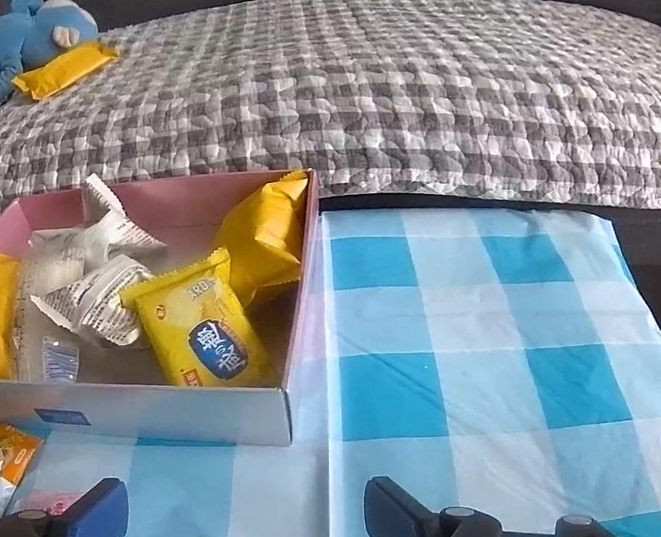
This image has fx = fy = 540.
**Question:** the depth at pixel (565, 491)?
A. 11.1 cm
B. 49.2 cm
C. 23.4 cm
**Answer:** C. 23.4 cm

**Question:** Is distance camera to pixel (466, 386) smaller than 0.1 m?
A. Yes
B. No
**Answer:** B. No

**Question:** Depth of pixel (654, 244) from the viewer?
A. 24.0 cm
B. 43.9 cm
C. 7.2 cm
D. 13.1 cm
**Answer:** B. 43.9 cm

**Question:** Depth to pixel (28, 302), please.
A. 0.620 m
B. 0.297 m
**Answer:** B. 0.297 m

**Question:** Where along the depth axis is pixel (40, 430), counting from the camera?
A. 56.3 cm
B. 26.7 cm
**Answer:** B. 26.7 cm

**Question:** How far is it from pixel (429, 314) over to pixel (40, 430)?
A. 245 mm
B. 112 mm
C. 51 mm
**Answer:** A. 245 mm

